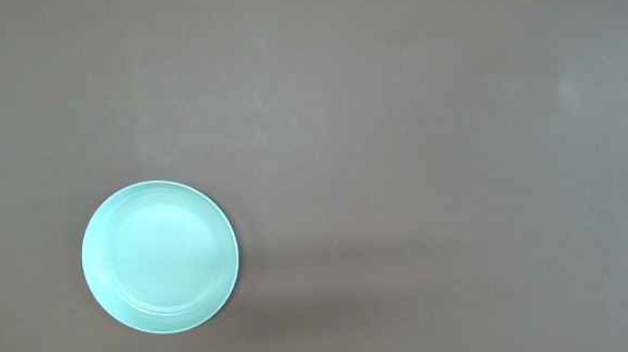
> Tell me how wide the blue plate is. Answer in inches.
approx. 7.8 inches
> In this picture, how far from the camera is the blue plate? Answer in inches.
approx. 21.9 inches
